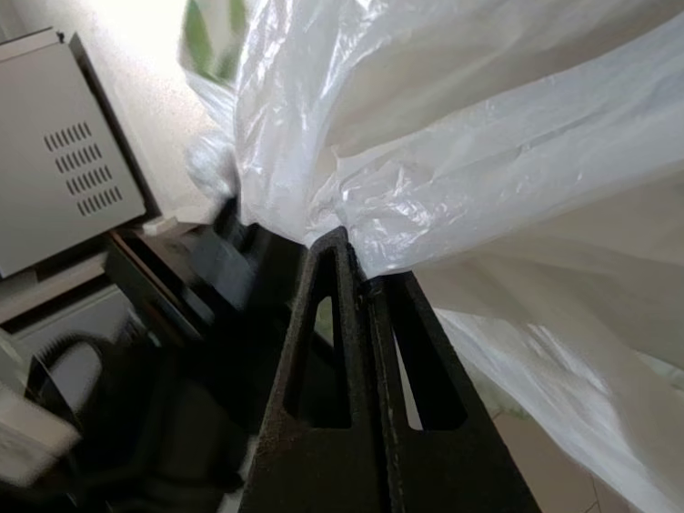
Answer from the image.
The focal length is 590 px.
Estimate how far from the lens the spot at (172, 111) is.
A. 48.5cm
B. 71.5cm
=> B
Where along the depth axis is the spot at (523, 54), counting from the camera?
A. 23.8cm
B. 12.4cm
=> B
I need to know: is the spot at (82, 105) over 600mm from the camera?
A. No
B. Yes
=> B
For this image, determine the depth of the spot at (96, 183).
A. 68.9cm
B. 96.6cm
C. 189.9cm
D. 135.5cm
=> B
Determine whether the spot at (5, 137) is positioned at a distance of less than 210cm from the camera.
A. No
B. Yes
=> B
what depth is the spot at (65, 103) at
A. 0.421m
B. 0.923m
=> B
